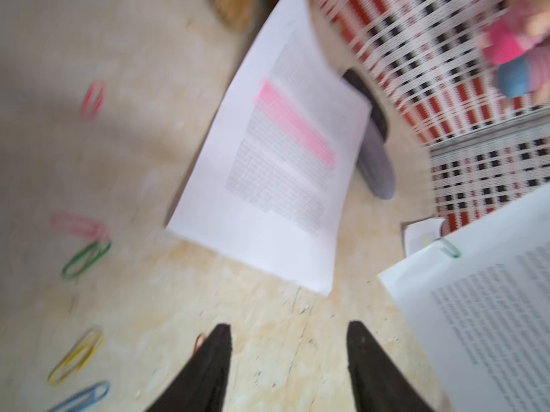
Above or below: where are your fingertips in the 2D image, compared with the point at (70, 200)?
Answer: The fingertips appear below the point at (70, 200) in the 2D image.
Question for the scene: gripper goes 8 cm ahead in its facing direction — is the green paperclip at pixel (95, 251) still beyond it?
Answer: No
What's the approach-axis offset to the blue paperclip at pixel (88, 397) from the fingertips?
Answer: Roughly 1.1 cm ahead of the tips.
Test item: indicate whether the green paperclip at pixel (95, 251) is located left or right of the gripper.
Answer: Easy: left.
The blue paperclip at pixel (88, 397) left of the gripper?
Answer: Yes
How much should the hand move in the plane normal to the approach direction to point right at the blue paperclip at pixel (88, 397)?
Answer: Move the gripper 11.7 cm to the left and 6.7 cm down.
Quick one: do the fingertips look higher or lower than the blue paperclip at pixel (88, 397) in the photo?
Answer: The fingertips are higher in the photo.
